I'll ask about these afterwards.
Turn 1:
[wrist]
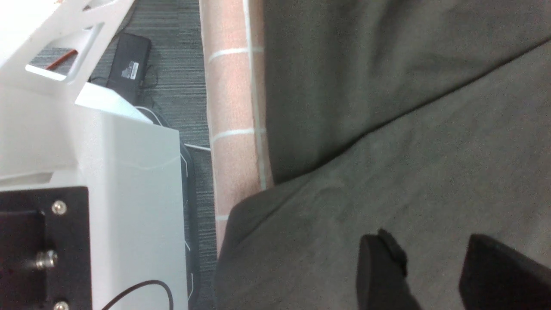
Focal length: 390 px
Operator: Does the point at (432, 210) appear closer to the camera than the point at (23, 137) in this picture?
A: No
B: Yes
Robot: B
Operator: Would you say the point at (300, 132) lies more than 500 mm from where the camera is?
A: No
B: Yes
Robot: A
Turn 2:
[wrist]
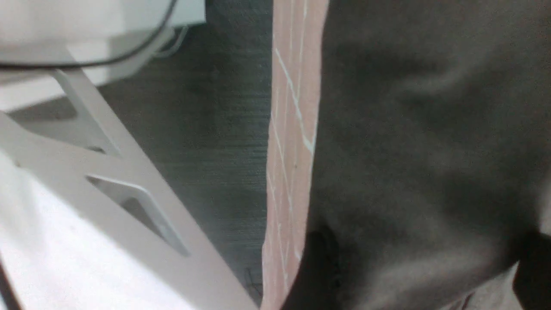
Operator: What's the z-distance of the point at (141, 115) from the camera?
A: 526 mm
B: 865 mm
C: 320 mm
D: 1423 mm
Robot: B
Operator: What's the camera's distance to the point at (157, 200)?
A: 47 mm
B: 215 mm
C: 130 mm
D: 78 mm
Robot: B
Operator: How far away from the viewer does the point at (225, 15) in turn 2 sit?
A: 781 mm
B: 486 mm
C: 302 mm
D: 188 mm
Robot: A
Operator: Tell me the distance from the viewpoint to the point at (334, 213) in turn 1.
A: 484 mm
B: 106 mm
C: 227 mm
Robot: C
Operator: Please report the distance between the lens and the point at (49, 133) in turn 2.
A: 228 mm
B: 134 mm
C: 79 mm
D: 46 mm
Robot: A
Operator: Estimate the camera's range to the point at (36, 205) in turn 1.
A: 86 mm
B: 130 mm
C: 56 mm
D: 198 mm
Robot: D
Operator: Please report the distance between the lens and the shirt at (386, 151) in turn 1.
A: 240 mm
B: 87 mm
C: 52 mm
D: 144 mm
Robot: A
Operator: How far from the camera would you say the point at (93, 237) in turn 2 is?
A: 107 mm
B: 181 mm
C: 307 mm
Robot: B
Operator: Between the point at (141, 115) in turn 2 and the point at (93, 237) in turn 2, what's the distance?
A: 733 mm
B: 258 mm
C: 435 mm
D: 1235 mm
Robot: A
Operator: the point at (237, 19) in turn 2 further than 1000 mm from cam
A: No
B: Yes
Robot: A
